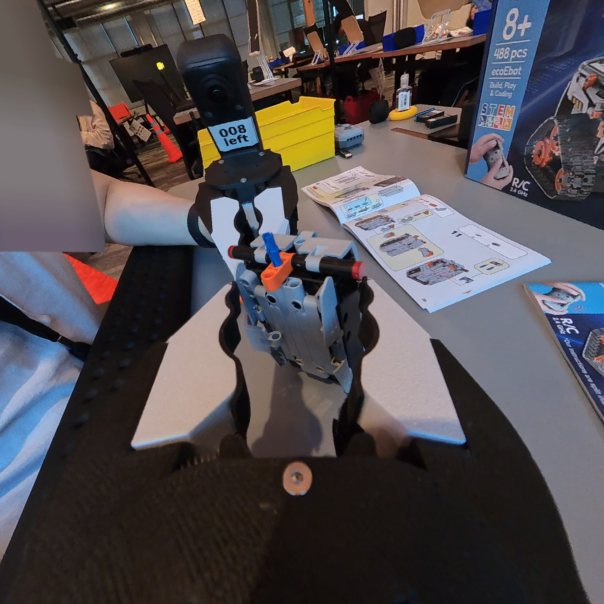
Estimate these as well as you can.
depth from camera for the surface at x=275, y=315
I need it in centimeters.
14.2
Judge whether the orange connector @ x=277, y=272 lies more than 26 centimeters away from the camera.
Nope
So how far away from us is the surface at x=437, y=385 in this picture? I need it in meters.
0.073
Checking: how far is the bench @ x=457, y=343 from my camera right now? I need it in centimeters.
19.4
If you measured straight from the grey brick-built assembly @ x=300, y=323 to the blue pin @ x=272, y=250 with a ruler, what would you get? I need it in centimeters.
4.2
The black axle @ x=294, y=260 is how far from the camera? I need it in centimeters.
12.2
